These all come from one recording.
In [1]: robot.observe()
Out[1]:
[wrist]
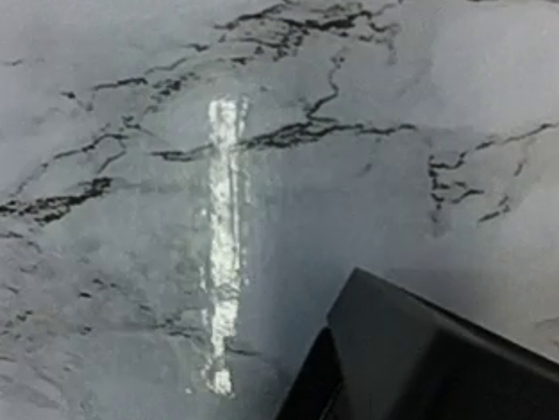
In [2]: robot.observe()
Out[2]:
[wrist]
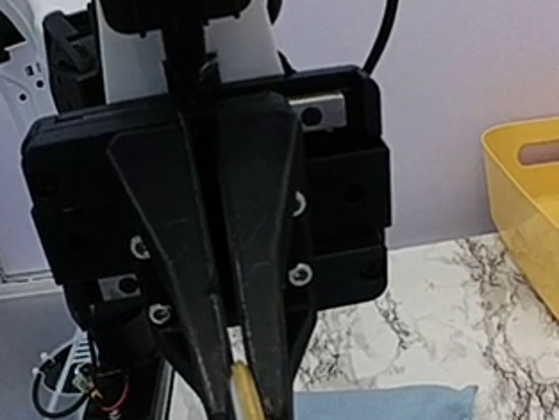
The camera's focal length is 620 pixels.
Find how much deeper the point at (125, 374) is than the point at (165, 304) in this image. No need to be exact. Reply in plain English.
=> Close to 17 inches.
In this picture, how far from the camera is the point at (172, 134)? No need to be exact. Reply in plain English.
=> Estimated at 6 inches.
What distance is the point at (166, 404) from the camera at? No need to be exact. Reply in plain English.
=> I'd say 22 inches.
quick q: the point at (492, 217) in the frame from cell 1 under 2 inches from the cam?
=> No.
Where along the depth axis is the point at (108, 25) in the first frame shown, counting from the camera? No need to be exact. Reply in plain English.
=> The camera is 4 inches from the point at (108, 25) in the first frame shown.
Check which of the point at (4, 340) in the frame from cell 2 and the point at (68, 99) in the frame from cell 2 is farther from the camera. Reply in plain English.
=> Farther: the point at (4, 340) in the frame from cell 2
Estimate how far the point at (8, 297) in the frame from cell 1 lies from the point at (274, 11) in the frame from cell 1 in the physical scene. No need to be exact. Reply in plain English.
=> I'd say 3 inches.
